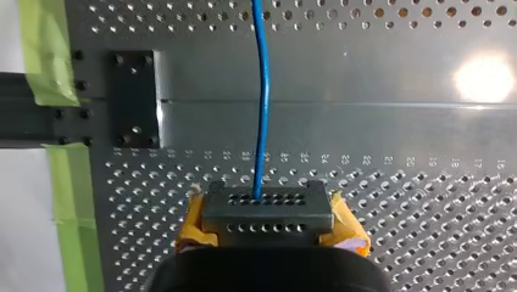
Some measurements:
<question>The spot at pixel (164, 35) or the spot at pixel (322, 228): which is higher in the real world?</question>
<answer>the spot at pixel (322, 228)</answer>
